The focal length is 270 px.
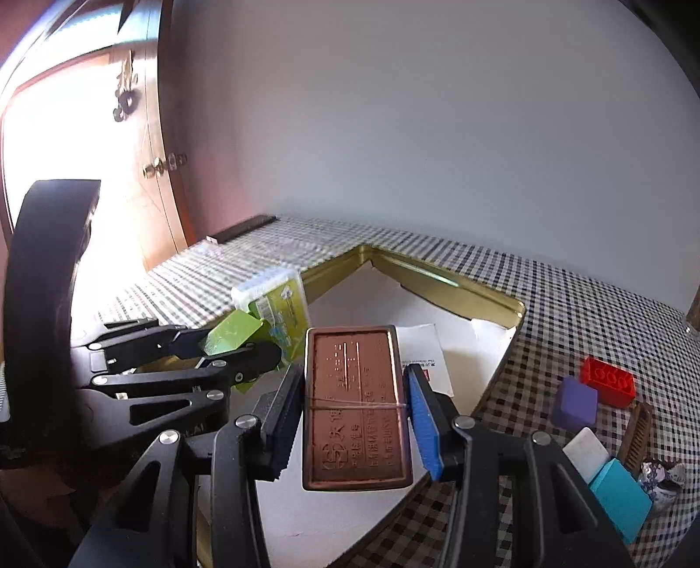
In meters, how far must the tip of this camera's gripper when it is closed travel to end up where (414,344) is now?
0.084

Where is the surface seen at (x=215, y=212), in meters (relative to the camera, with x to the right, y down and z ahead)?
(-0.465, -0.301, 0.790)

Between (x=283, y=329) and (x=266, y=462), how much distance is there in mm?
138

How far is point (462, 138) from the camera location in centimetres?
34.7

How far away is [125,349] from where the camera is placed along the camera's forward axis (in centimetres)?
11.0

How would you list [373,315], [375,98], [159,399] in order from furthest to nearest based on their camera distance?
1. [375,98]
2. [373,315]
3. [159,399]

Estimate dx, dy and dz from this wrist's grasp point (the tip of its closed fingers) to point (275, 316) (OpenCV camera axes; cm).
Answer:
(-5.7, -2.5, 5.8)

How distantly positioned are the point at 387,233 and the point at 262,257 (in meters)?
0.228

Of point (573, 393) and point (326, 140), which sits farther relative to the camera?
point (326, 140)

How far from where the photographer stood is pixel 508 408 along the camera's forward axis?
175 mm

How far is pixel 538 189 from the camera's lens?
0.319 metres

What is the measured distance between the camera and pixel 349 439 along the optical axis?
0.091 meters

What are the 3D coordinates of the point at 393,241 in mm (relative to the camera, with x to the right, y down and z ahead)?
(69, -100, 445)

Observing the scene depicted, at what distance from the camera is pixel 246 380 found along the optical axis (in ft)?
0.438

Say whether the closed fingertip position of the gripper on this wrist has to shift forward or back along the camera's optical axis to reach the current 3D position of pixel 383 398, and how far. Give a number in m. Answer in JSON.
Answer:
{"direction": "back", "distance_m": 0.028}

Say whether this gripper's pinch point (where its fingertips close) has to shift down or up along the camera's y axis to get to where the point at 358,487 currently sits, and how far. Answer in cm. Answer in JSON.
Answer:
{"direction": "down", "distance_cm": 3.0}

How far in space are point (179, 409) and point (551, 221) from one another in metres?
0.488

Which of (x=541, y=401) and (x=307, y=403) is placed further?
(x=541, y=401)

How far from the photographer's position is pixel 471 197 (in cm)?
39.2

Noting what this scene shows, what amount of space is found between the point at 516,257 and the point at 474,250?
0.075 m

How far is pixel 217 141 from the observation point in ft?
2.038

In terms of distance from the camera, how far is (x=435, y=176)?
15.98 inches

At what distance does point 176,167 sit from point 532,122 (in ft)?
3.075

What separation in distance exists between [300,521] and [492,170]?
48.1 cm

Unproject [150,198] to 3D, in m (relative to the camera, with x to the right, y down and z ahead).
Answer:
(-0.788, -0.399, 0.766)

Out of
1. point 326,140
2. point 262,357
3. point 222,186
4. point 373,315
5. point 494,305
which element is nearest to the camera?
point 262,357

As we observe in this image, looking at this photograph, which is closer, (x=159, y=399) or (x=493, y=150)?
(x=159, y=399)
